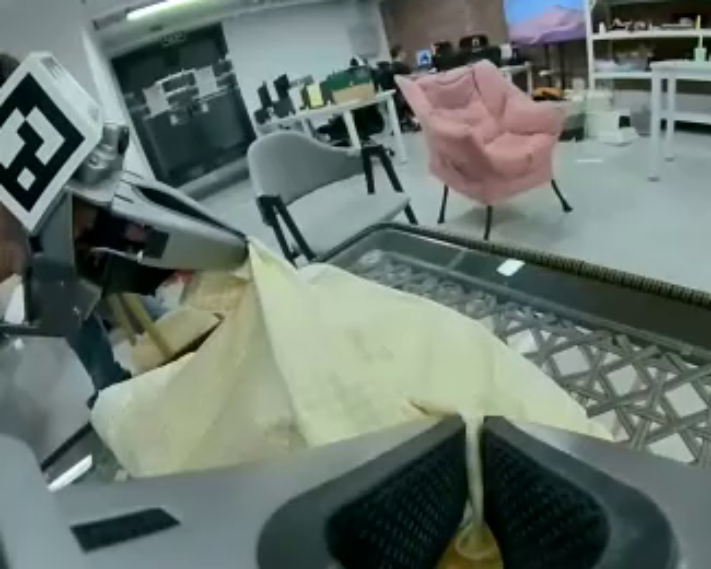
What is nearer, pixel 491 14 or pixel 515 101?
pixel 515 101

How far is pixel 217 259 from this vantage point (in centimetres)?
24.7

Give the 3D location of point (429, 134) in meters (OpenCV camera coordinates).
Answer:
(0.337, -0.749, 1.524)

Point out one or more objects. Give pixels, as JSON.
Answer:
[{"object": "pants", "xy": [296, 364]}]

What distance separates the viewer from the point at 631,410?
0.156m

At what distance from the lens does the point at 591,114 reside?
2.329 metres

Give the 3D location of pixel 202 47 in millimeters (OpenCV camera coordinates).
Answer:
(-2553, -3370, 4384)

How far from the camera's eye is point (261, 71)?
481.7 cm

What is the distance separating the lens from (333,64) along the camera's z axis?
519.8 cm

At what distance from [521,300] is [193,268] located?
0.266 m

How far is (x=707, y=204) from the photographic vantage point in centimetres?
106.9

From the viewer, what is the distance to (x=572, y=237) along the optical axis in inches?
53.11

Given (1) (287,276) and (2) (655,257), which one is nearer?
(1) (287,276)

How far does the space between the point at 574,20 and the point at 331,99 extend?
2800 mm

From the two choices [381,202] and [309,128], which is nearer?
[381,202]

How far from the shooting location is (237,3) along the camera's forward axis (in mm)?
4026

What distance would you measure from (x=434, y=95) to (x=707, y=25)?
296.5 cm

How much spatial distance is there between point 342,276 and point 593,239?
144.0cm
